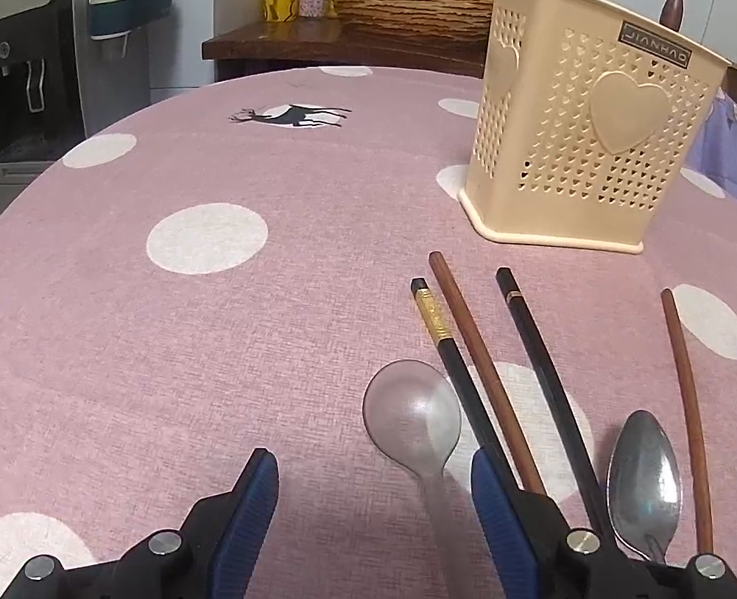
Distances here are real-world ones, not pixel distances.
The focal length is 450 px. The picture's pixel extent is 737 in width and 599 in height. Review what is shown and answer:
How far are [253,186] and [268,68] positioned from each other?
0.63m

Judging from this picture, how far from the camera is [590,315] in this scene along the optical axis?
223mm

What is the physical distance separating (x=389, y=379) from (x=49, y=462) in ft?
0.46

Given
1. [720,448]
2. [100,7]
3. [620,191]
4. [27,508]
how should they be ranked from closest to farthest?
[27,508]
[720,448]
[620,191]
[100,7]

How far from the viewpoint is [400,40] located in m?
0.75

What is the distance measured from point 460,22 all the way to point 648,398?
763mm

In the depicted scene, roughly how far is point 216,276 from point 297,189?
0.10 meters

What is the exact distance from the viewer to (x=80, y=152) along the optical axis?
0.33 m

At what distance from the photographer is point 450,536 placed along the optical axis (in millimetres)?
132

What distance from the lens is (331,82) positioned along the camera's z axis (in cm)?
49.2

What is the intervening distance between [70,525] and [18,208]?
0.859 ft

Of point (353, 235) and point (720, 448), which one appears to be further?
point (353, 235)

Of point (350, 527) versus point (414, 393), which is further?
point (414, 393)

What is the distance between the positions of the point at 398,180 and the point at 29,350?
252mm

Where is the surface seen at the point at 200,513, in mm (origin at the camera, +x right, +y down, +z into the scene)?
(-33, 41, 77)

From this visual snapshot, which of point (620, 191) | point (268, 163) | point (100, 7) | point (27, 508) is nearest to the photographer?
point (27, 508)

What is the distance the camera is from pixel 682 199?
38.3 cm

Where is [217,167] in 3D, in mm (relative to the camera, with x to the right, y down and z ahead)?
(-109, -97, 306)

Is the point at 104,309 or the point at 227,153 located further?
the point at 227,153

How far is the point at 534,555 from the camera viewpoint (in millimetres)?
66

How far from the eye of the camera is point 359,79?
0.51m

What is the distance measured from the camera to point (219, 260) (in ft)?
0.74

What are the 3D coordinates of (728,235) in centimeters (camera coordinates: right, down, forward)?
(35.9, -7.4, 34.4)
